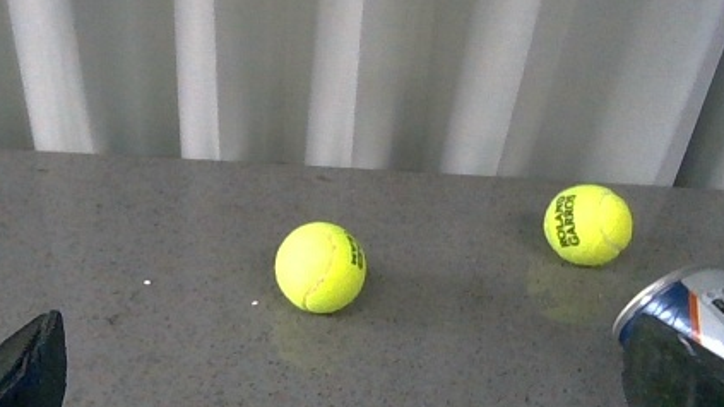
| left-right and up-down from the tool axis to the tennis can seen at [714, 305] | Right 9.5 inches, down 7.0 inches. |
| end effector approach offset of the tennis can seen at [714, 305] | 8.9 inches. |
